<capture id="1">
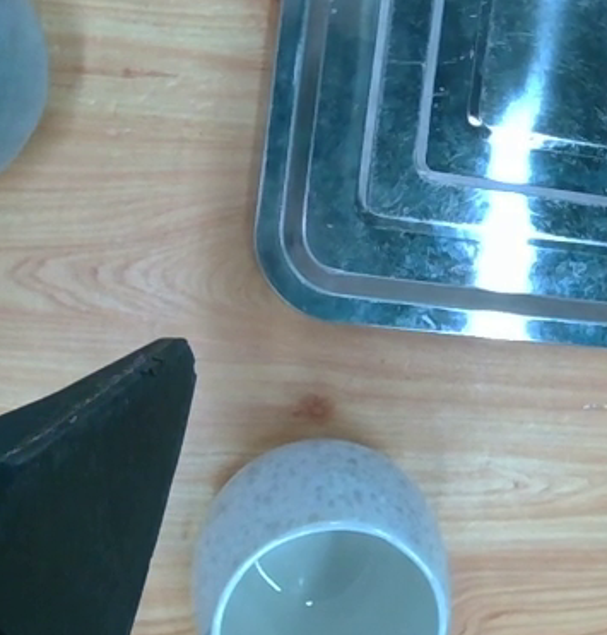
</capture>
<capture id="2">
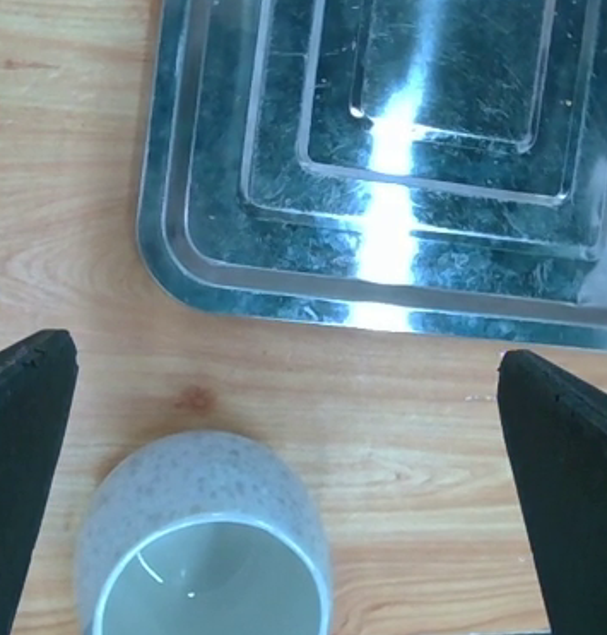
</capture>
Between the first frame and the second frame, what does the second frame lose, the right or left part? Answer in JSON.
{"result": "left"}
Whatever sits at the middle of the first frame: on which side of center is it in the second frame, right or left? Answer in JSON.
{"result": "left"}
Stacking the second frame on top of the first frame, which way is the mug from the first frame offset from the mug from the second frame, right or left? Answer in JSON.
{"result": "right"}
